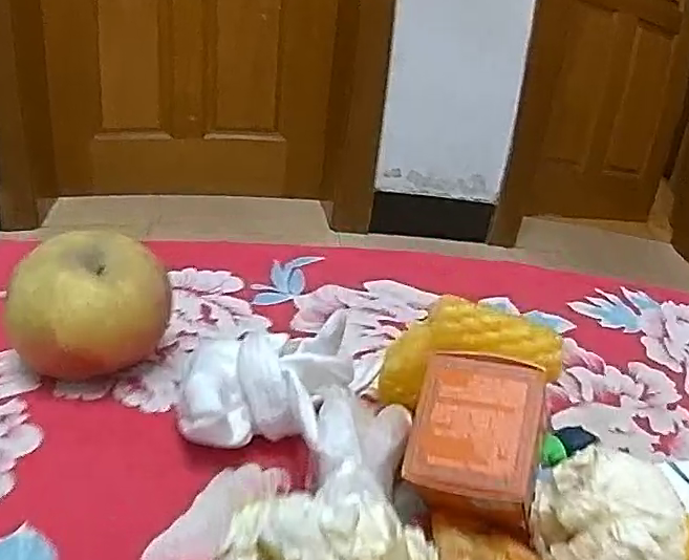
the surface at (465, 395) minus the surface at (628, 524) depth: 3.0 centimeters.
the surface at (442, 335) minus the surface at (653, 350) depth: -16.1 centimeters.
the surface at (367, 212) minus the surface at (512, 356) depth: 151.8 centimeters.
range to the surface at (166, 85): 168.8 centimeters.
